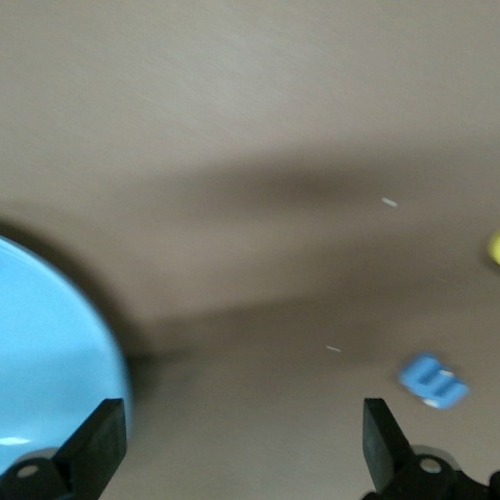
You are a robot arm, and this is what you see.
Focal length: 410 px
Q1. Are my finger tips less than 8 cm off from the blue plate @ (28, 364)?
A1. Nope.

